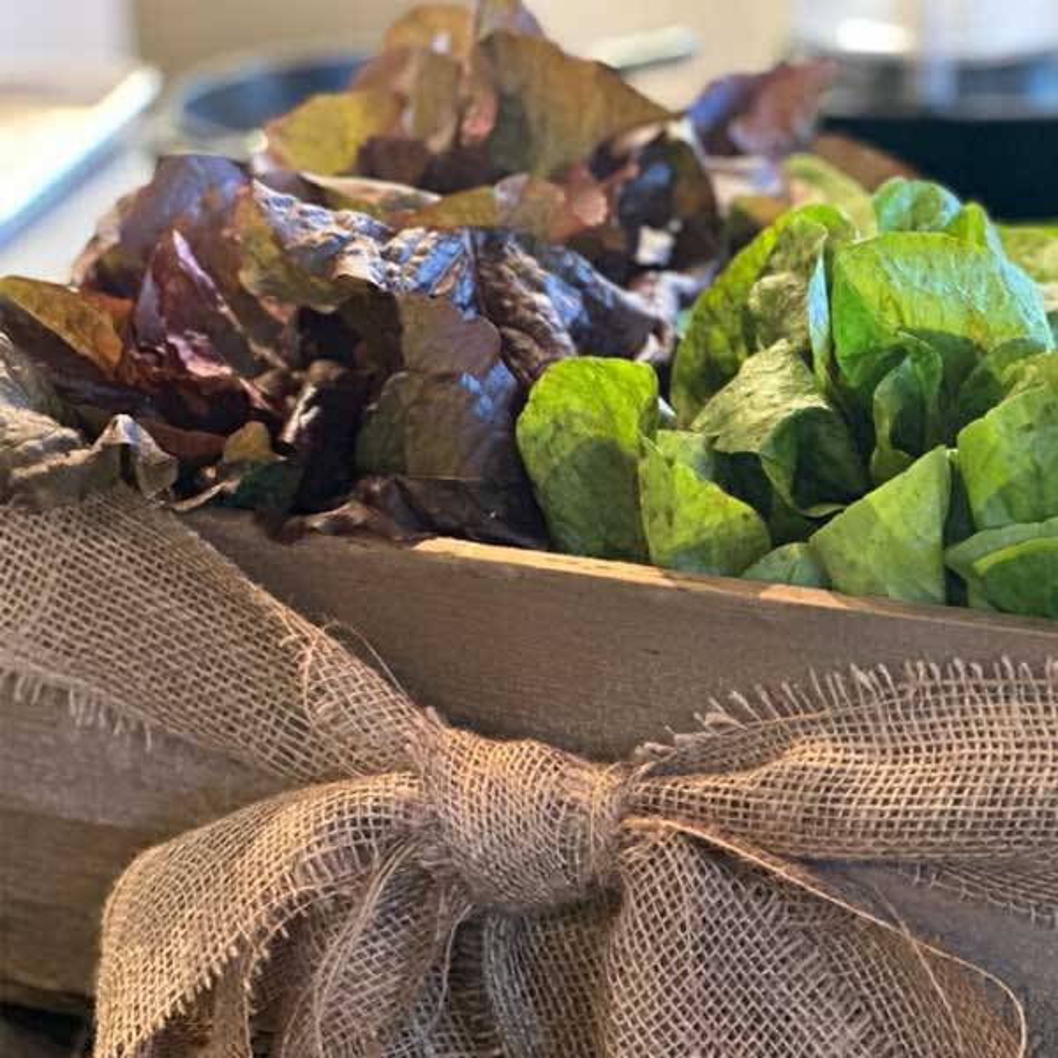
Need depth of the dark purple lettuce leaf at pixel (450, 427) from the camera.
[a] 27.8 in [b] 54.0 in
a
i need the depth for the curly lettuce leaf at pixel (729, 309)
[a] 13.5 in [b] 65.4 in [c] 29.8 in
c
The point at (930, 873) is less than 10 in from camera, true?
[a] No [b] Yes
a
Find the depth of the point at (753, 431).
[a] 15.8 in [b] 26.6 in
b
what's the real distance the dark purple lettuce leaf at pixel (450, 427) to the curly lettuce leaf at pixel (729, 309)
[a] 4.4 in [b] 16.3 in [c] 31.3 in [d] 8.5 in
a
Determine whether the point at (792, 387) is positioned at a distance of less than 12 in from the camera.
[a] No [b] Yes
a
